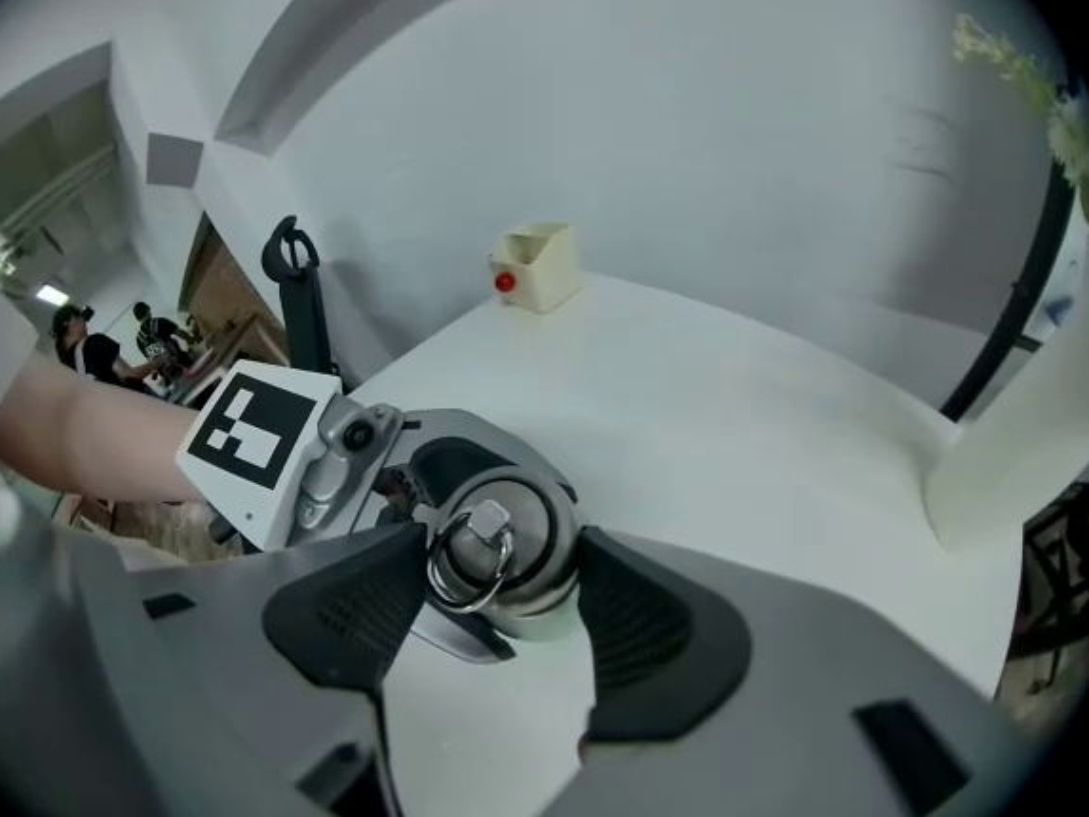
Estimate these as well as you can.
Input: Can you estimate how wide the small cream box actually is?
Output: approx. 5.1 in
